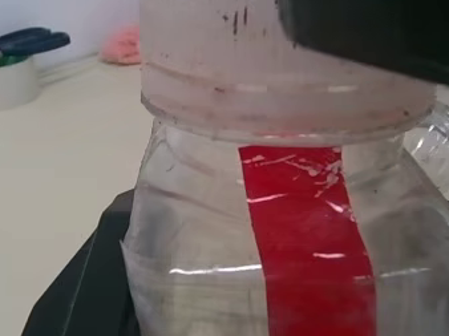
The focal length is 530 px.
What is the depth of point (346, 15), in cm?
6.0
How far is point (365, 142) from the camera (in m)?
0.062
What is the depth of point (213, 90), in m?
0.060
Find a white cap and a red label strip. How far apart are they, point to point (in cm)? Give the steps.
White cap: at (222, 71), depth ~ 6.0 cm
Red label strip: at (318, 267), depth ~ 5.6 cm
Offset across the image ~ 2.4 cm
Depth offset = 6.0 - 5.6 = 0.4 cm
Distance = sqrt(offset across the image**2 + depth offset**2) = sqrt(2.4**2 + 0.4**2) = 2.4 cm
